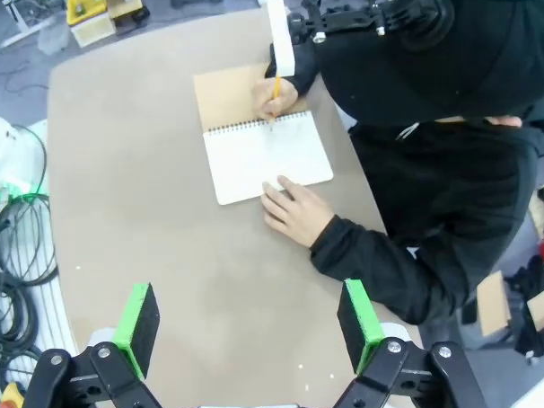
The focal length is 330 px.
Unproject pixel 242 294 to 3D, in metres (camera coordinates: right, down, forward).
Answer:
(-0.048, 0.147, 0.517)

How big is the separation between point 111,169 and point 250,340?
0.39 meters

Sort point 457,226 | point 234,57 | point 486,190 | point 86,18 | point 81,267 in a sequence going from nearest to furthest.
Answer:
point 486,190 → point 457,226 → point 81,267 → point 234,57 → point 86,18

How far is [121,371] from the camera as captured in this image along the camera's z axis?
0.08m

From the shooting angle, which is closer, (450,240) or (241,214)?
(450,240)

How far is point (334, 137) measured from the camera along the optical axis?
60.8cm

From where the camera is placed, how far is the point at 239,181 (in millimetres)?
566

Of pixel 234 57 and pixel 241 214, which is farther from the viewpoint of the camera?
pixel 234 57

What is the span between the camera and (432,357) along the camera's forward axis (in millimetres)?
85

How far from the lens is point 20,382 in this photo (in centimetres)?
52.8

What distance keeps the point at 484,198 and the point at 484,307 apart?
0.87 meters

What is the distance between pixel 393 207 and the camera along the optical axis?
24.07 inches

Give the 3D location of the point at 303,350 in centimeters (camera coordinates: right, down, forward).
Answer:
(5.2, 24.0, 49.9)

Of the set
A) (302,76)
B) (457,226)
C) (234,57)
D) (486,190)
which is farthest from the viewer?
(234,57)

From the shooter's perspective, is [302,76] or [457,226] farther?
[302,76]

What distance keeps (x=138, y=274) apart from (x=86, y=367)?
0.46 metres

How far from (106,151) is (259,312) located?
0.41 meters

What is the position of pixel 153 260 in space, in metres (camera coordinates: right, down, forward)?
(-0.199, 0.093, 0.520)

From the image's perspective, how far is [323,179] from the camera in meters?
0.58

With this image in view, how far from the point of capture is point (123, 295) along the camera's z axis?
49.8 centimetres

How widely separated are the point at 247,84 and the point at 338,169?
247mm

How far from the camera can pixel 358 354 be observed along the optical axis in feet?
0.34

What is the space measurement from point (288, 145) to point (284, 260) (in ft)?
0.68
